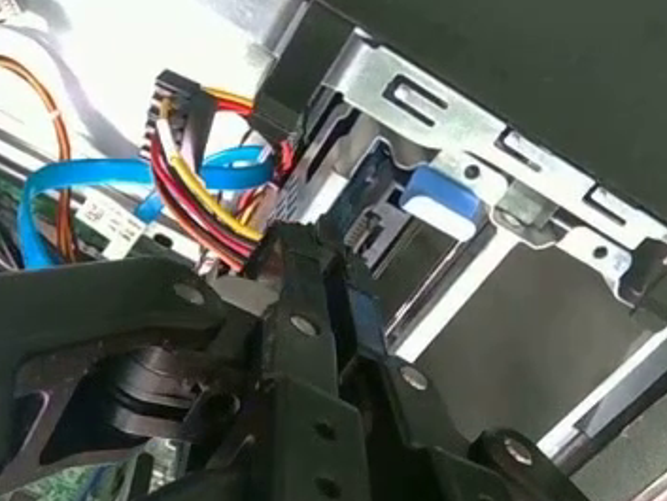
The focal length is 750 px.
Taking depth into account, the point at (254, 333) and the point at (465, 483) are 4 cm apart.
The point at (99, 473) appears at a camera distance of 38 cm.
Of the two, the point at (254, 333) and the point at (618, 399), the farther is the point at (618, 399).
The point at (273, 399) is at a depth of 9 cm.
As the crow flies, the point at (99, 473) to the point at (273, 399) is 33 cm.
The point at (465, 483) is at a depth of 9 cm.
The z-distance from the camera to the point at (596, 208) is 16 cm.
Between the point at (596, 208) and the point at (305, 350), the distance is 8 cm.
